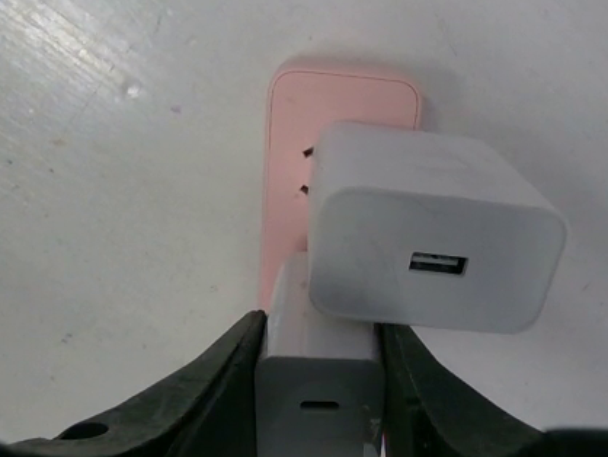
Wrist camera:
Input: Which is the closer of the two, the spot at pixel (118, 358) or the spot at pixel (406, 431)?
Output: the spot at pixel (406, 431)
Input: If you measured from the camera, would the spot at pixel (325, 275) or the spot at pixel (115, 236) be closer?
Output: the spot at pixel (325, 275)
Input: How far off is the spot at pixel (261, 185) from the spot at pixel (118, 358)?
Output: 3.8 inches
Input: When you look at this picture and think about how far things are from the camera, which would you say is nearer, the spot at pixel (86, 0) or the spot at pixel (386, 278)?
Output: the spot at pixel (386, 278)
